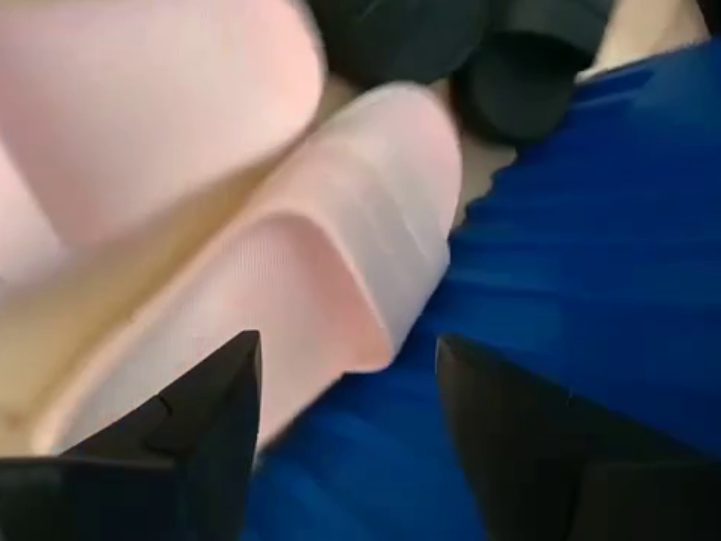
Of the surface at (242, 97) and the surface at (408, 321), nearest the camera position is the surface at (242, 97).
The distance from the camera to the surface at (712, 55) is 27.8 centimeters.
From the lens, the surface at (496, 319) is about 22.7 centimeters away.
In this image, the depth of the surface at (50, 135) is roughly 16.5 centimeters.
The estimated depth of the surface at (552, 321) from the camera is 20.9 centimeters.
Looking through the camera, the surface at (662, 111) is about 27.0 centimeters away.
